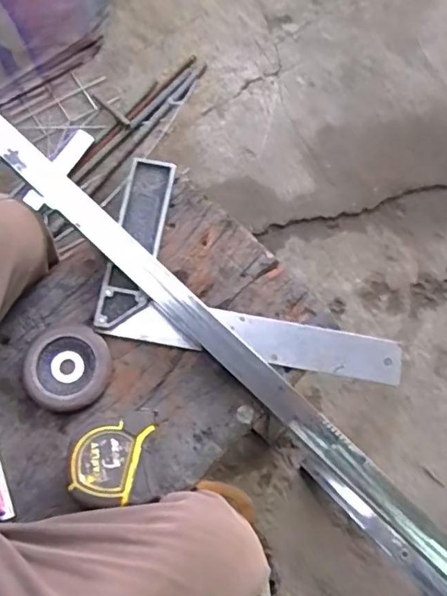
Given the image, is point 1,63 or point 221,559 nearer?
point 221,559

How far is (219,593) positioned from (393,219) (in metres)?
0.805

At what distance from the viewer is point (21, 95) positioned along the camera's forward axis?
1.059m

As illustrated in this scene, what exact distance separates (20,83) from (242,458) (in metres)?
0.814

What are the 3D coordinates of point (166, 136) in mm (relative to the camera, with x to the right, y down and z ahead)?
(-110, -310, 1049)

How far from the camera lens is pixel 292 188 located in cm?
102.5

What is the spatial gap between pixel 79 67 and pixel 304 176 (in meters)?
0.506

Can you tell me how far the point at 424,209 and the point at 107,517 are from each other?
84.7cm

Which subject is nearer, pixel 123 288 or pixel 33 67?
pixel 123 288

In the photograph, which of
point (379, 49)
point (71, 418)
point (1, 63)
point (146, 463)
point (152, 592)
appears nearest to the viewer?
point (152, 592)

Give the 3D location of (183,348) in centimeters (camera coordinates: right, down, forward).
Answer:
(-3.9, 4.8, 52.4)

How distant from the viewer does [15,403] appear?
506 mm

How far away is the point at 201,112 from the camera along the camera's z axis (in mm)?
1078

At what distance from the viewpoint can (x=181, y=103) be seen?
1076 mm

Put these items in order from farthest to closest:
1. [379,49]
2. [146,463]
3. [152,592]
1. [379,49]
2. [146,463]
3. [152,592]

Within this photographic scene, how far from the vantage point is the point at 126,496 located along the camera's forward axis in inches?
17.32

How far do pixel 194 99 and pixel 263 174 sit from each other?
0.697 feet

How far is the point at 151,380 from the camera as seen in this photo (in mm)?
519

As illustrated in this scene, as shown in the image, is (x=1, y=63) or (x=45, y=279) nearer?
(x=45, y=279)

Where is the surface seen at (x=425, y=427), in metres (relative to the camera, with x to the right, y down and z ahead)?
(0.335, 0.215, 0.912)

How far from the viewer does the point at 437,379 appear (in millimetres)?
939

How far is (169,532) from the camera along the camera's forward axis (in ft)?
1.333

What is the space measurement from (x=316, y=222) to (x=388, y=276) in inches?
6.45
